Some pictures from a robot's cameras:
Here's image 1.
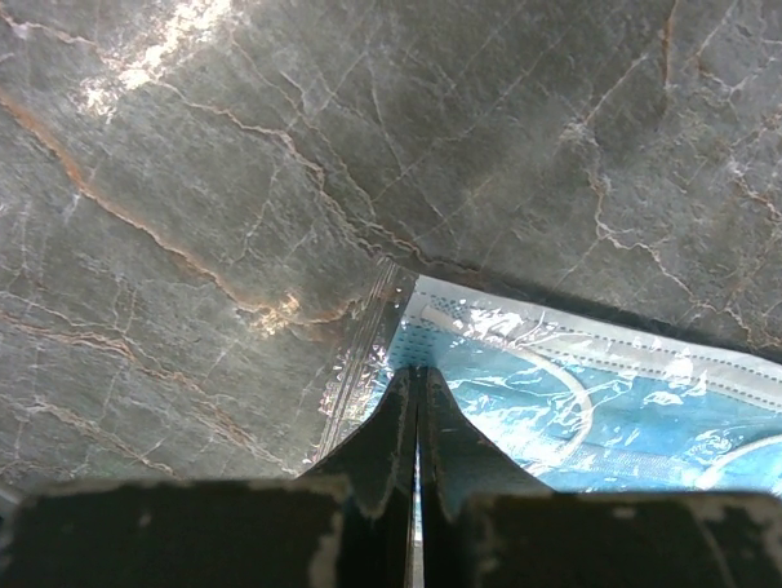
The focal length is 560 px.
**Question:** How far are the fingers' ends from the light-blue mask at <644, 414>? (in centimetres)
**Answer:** Roughly 6.8 centimetres

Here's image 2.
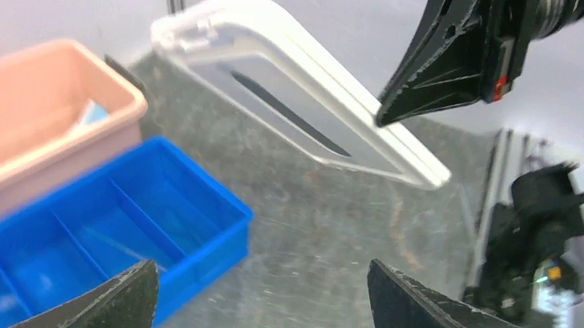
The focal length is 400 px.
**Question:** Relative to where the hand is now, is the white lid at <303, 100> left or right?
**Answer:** Right

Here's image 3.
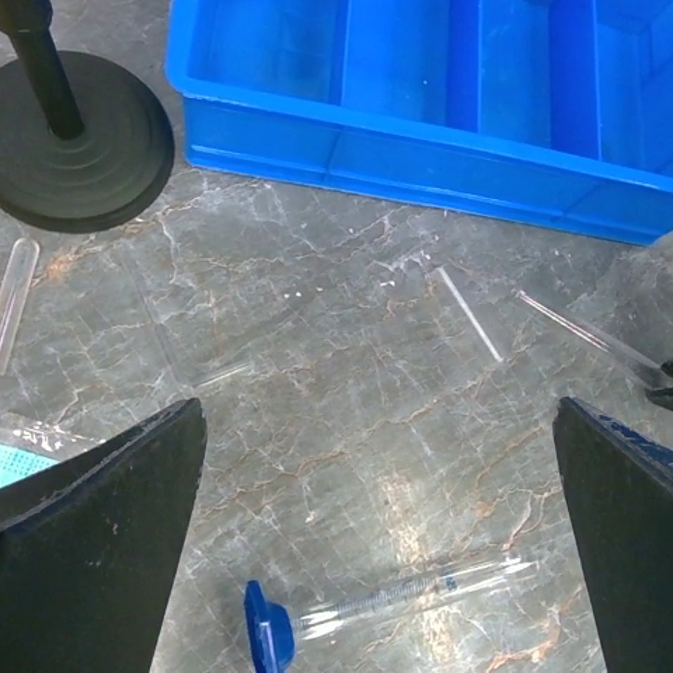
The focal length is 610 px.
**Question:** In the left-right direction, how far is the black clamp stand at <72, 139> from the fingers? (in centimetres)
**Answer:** Left 17.3 centimetres

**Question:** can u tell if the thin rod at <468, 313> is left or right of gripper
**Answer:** Right

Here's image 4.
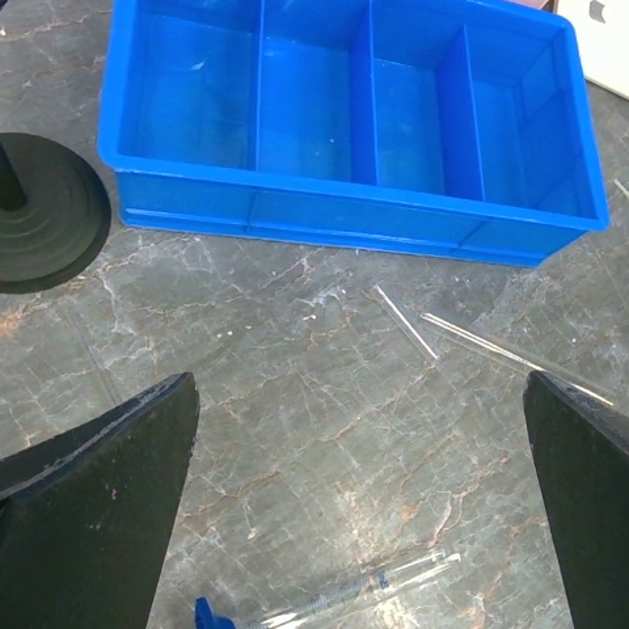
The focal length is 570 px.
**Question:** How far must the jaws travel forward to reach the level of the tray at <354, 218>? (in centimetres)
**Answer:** Roughly 22.3 centimetres

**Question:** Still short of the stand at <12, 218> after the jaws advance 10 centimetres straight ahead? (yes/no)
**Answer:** Yes

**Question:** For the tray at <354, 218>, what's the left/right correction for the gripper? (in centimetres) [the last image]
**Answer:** Left 0.6 centimetres

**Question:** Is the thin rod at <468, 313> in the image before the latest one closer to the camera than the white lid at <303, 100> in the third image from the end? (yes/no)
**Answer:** No

